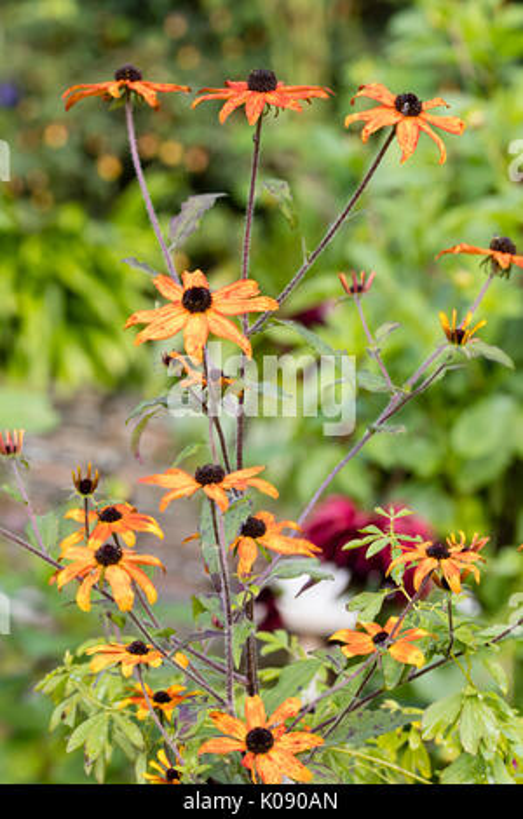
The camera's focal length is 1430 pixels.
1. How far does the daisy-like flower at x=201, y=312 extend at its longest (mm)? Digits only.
60
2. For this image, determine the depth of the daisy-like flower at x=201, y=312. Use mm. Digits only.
557
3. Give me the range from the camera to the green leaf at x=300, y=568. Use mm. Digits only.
610
